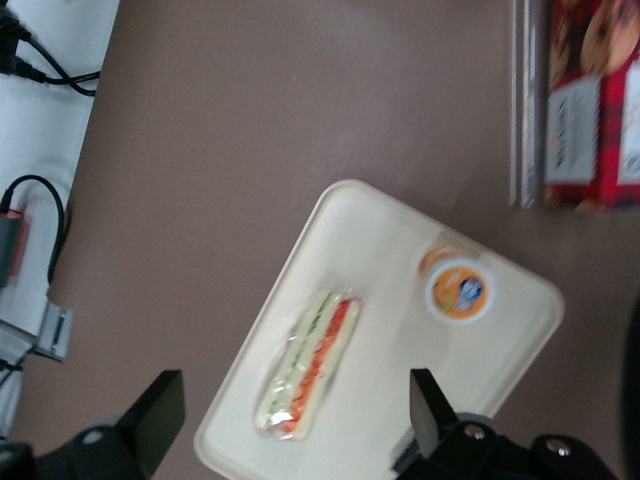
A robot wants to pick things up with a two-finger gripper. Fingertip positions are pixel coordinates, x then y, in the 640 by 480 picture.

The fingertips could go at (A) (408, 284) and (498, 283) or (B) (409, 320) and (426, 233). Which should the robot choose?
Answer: A

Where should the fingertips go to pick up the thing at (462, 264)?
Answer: [[416, 306], [490, 257]]

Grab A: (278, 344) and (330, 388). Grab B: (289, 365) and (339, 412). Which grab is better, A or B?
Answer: A

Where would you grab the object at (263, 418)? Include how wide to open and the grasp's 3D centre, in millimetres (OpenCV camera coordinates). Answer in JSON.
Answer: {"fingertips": [[271, 353], [335, 382]], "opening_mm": 77, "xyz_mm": [-23, 139, 419]}

